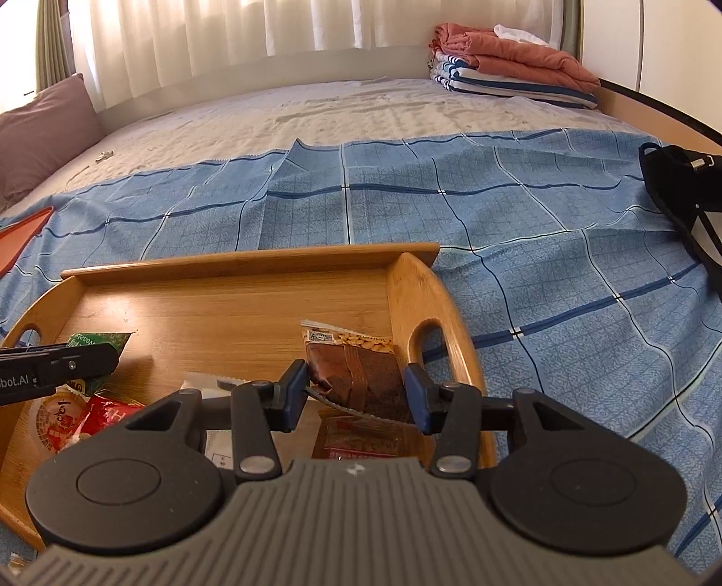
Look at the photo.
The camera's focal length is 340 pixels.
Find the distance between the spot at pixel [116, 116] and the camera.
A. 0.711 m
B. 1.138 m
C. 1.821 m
B

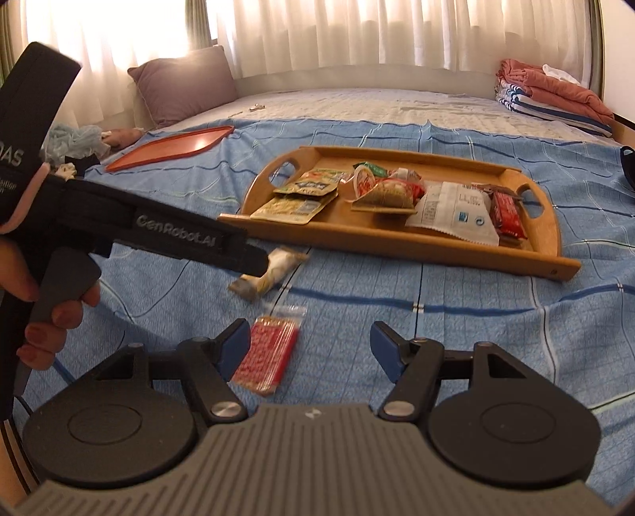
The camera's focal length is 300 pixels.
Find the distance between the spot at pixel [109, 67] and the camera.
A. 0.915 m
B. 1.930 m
A

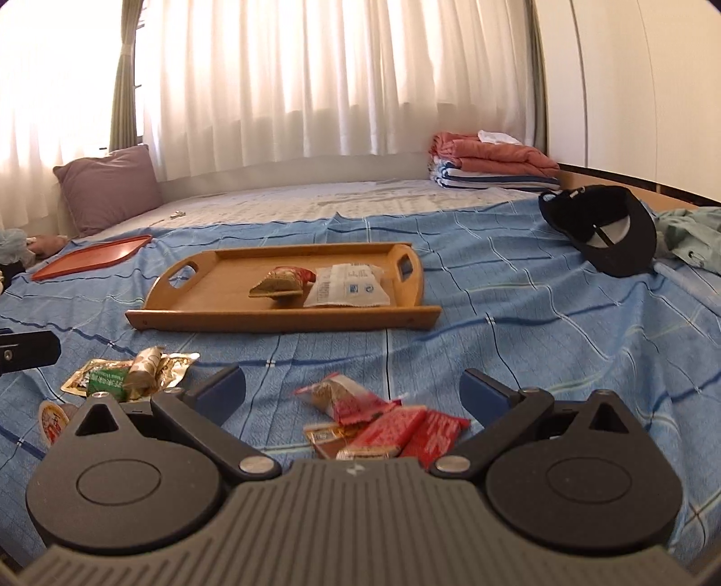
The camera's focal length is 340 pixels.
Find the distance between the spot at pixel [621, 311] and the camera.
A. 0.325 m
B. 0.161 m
A

